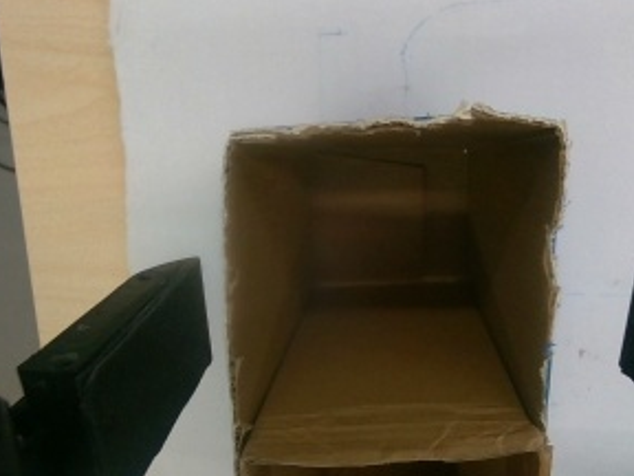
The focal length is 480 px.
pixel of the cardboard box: (x=395, y=314)
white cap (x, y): Not in frame
